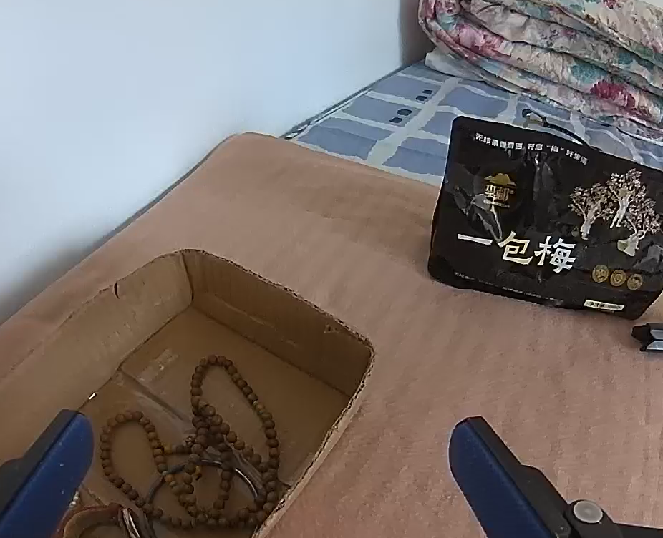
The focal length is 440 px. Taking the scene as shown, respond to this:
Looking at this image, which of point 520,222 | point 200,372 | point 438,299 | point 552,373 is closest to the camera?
point 200,372

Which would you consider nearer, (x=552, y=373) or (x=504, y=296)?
(x=552, y=373)

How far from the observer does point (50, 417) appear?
9.46 inches

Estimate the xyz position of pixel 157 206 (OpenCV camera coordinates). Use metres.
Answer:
(-0.189, -0.070, 0.454)

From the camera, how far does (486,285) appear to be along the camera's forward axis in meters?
0.382

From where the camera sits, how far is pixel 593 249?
33.9cm

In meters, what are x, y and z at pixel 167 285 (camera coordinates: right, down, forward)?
(-0.121, 0.012, 0.310)

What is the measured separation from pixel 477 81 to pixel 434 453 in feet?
3.053

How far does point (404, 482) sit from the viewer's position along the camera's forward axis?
25.0 centimetres

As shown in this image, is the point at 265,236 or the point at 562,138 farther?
the point at 265,236

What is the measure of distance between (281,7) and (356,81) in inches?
12.16

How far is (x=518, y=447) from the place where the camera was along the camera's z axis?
269mm

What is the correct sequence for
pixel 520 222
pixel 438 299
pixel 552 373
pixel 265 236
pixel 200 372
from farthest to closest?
pixel 265 236 → pixel 438 299 → pixel 520 222 → pixel 552 373 → pixel 200 372

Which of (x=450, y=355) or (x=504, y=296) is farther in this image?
(x=504, y=296)

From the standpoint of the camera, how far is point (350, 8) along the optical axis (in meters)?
0.718

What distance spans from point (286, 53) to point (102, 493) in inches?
23.93

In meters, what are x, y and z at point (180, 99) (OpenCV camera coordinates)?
(-0.167, -0.197, 0.458)

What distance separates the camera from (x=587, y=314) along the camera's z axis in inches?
14.60

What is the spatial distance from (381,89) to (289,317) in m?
0.714

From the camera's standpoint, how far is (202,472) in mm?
239

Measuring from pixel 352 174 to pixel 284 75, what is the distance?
0.229m

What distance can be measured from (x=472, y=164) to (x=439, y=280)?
0.368ft

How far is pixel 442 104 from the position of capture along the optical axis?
0.806 m
